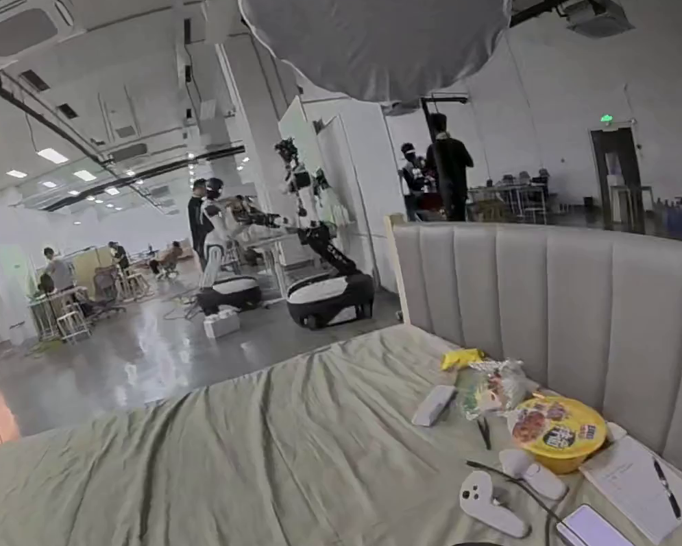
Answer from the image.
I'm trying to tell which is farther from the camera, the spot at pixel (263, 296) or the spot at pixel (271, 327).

Looks like the spot at pixel (263, 296).

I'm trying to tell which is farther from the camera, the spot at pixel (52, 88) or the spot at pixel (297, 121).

Looks like the spot at pixel (52, 88).

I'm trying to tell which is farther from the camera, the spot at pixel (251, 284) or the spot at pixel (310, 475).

Looks like the spot at pixel (251, 284).

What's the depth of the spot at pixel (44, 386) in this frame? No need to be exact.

3.0 metres from the camera.

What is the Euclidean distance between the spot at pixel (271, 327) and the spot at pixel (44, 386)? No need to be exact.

Looks like 2.4 metres.

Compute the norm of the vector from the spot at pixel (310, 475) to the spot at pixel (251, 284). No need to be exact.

Approximately 3.7 metres.

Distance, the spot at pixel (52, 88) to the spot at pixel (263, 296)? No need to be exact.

Roughly 6.0 metres.

